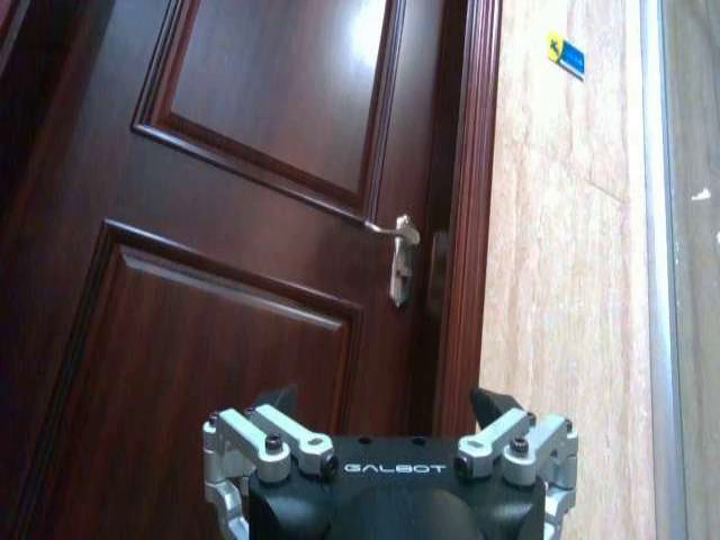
Q: Estimate, in the real 3D scene, the distance from point (399, 263) to point (23, 386). Reply in plain English.
A: Roughly 62.4 cm in a straight line.
Q: Of point (180, 97) and point (639, 411), which one is farther from the camera? Reply in plain English.
A: Point (639, 411) is further away.
Q: Let me know the depth of point (356, 131). Reply in plain English.
A: It's about 77.9 cm away.
